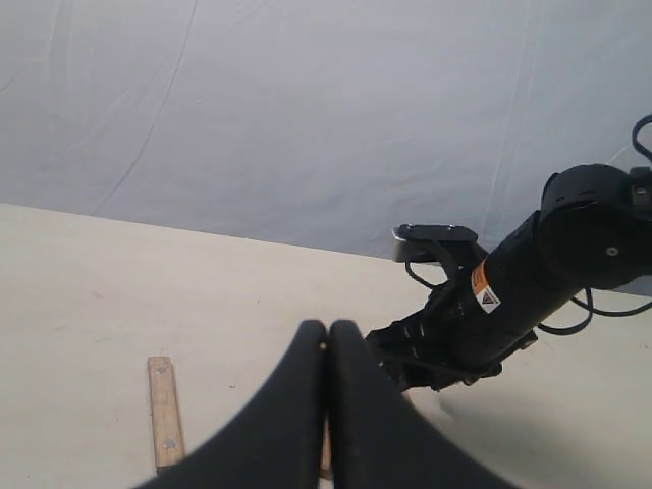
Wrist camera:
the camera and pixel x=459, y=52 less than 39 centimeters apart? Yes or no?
no

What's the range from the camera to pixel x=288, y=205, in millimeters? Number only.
886

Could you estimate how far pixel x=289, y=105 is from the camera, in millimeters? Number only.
816

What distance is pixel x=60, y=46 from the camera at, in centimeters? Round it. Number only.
69

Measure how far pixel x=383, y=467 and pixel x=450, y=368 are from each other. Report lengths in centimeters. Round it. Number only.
35

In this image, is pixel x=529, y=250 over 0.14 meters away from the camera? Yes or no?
yes

